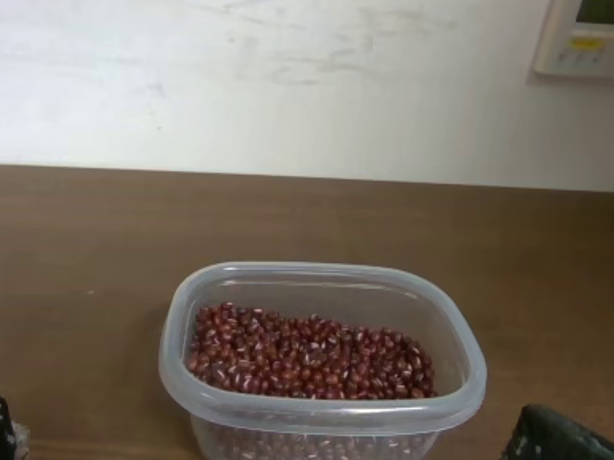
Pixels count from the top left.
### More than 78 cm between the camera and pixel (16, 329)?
no

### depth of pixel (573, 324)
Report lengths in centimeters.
Looks like 42.8 cm.

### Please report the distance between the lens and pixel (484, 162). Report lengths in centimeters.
About 65.2 cm from the camera.

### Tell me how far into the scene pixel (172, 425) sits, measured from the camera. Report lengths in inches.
Depth: 11.5 in.

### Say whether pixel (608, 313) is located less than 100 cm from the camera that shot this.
yes

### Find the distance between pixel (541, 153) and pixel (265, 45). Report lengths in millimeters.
I get 361 mm.

